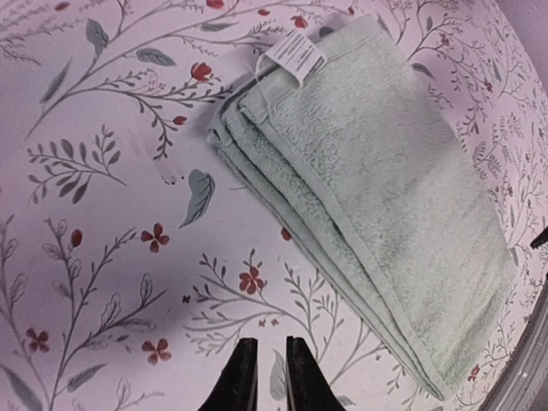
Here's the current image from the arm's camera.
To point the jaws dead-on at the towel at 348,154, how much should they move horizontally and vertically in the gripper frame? Right: 39 mm / up: 47 mm.
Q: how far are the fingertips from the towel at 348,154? Approx. 99 mm.
